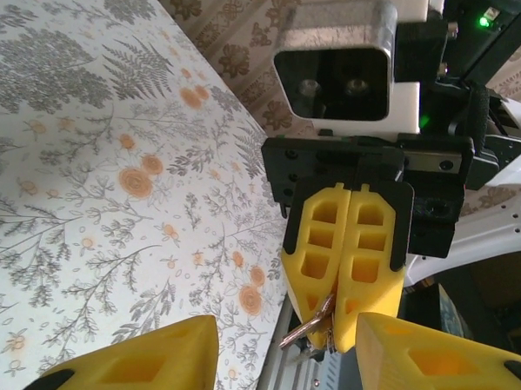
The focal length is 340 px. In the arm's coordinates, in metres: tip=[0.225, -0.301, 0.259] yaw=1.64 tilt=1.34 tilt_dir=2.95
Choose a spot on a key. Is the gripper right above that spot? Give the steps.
Key: at (327, 307)
Going straight down, the gripper lands: below the picture
Offset right in the picture ≈ 0.033 m
Offset up in the picture ≈ 0.021 m
Picture right, in the arm's axes = (cos(yaw), sin(yaw)) = (cos(1.64), sin(1.64)) = (-0.069, 0.998)
Picture up, in the arm's axes = (-sin(yaw), cos(yaw)) = (-0.998, -0.069)
Move = offset right · picture right + offset up · picture up = 0.033 · (-0.069, 0.998) + 0.021 · (-0.998, -0.069) = (-0.023, 0.031) m
New position = tip + move = (0.225, -0.301) + (-0.023, 0.031) = (0.202, -0.270) m
Distance to move = √((-0.023)² + 0.031²) = 0.039 m
Lined up (within 0.02 m)? 0.039 ≥ 0.02, so no
